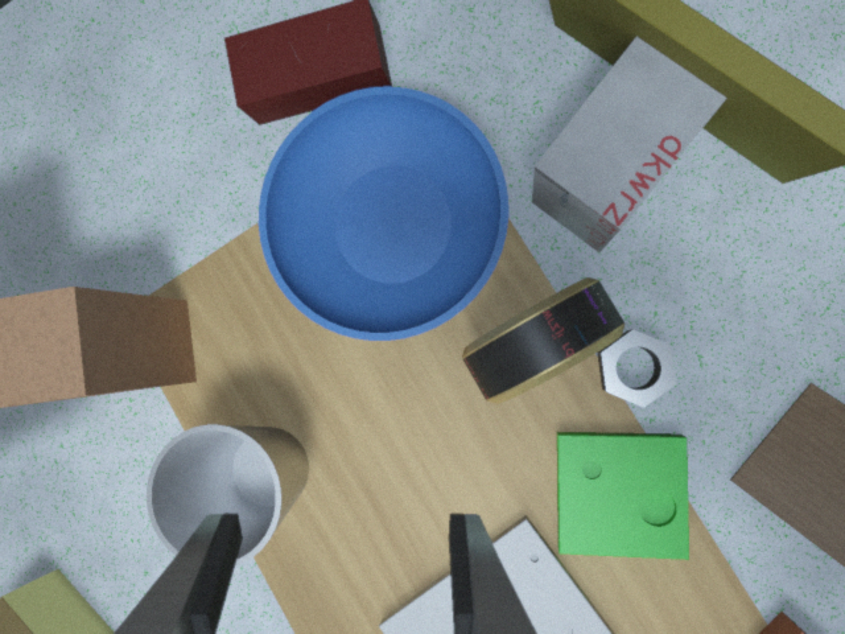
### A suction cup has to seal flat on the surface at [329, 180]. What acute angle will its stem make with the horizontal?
56 degrees

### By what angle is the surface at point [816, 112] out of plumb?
78 degrees

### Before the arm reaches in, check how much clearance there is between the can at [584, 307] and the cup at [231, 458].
11.4 centimeters

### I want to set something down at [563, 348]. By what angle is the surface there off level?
8 degrees

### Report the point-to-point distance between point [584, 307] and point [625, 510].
13.2 centimeters

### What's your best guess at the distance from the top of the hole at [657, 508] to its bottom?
0.6 centimeters

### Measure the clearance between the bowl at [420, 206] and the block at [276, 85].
1.5 centimeters

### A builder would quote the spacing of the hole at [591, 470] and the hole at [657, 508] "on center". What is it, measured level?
4.2 centimeters

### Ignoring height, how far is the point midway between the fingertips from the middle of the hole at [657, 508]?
12.3 centimeters

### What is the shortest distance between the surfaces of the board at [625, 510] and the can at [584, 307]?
3.5 centimeters

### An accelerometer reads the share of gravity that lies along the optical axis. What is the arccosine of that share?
9 degrees

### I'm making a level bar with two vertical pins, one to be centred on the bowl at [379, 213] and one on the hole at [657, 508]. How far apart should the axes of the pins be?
22.9 centimeters

